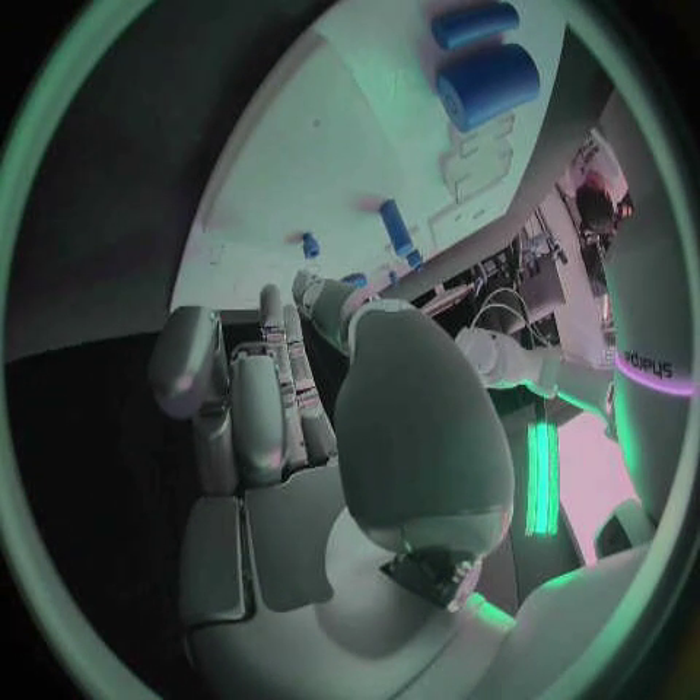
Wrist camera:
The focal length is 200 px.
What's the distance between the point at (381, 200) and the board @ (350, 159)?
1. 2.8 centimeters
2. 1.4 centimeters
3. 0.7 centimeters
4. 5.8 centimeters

4.

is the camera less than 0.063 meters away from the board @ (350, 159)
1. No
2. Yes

1.

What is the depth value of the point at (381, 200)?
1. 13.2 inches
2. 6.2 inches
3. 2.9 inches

2.

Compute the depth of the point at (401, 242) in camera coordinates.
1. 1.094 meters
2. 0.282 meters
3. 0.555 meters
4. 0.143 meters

4.

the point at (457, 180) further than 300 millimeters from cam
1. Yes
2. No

2.

